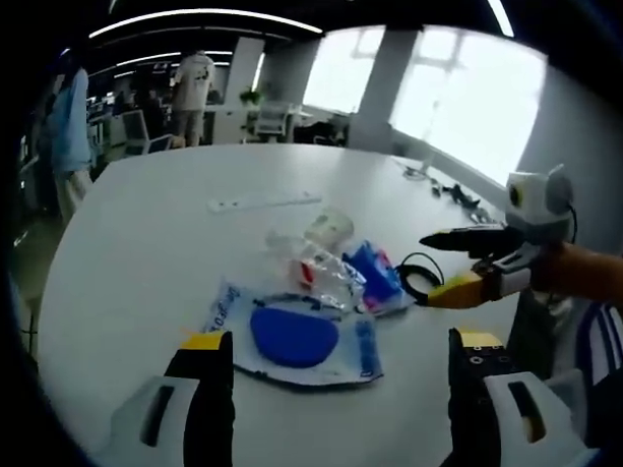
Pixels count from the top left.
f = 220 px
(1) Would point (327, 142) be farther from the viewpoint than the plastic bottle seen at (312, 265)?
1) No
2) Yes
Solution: 2
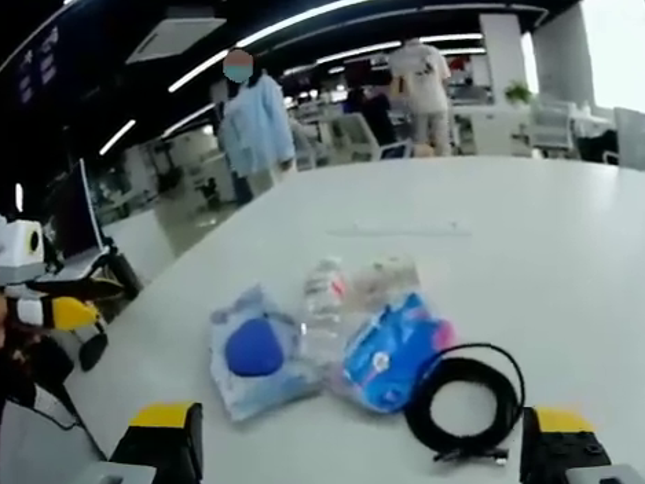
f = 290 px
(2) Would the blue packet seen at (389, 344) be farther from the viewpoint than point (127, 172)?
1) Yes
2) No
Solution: 2
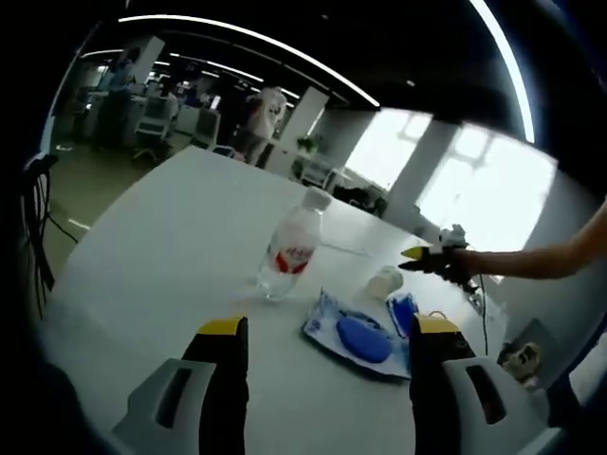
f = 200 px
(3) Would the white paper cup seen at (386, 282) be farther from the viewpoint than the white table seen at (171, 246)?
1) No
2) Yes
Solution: 2
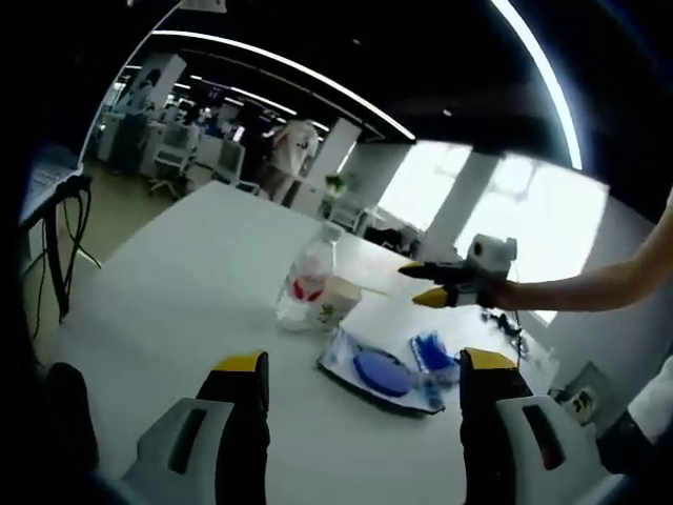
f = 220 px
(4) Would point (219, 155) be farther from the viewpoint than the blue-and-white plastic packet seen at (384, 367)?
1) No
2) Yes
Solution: 2
